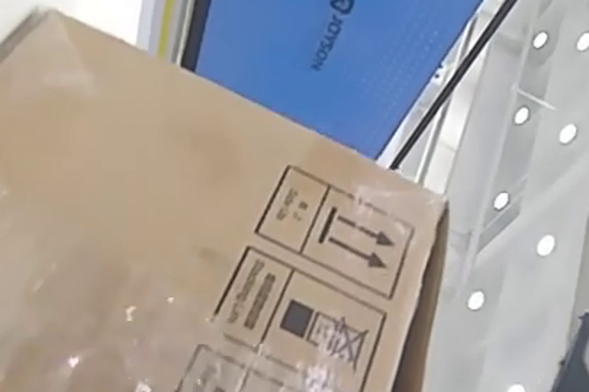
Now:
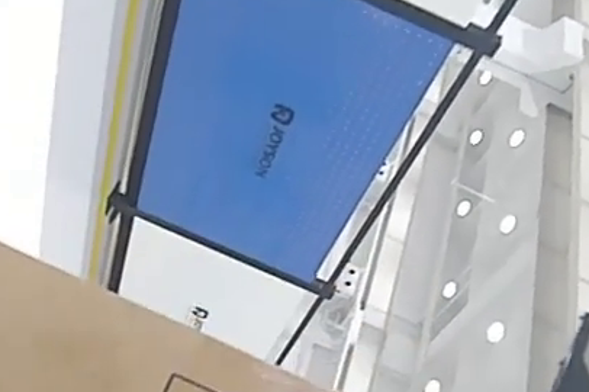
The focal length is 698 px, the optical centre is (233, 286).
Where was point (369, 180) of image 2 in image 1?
[423, 84]
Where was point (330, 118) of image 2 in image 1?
[393, 8]
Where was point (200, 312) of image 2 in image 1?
hidden
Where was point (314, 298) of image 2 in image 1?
hidden
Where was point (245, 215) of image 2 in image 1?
[299, 111]
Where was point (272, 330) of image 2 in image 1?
hidden
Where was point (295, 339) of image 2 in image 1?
hidden
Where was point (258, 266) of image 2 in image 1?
hidden
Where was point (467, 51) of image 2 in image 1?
out of view
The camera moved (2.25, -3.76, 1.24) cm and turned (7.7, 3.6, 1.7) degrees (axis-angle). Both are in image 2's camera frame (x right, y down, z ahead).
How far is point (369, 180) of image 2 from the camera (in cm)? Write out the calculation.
In image 1: (423, 84)
Lens distortion: small
With the camera's turn undone = (423, 84) rotated by (-7.7, -3.6, -1.7) degrees = (367, 180)
Shift in x = 367 - 369 = -2 px, too small to triangulate
Depth by eye ≈ 275.7 cm
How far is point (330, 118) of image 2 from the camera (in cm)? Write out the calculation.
In image 1: (393, 8)
Lens distortion: small
With the camera's turn undone = (393, 8) rotated by (-7.7, -3.6, -1.7) degrees = (335, 111)
Shift in y = 111 - 118 = -7 px, too small to triangulate
Depth by eye ≈ 260.4 cm
